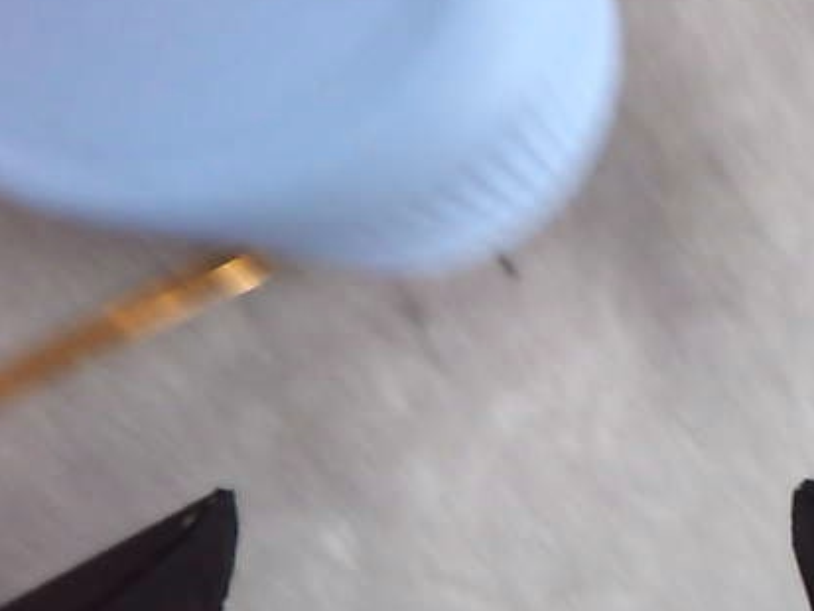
Is the fingertip distance to the rack @ (69, 351) shorter than 10 in? yes
For alignment with the cup @ (247, 36), what lateral step should the arm take? 1.0 in left
Relative to the claw's center line in the wrist camera, how far up or down is the cup @ (247, 36)? 2.7 in up
What distance separates the cup @ (247, 36) from the camera? 3.2 in
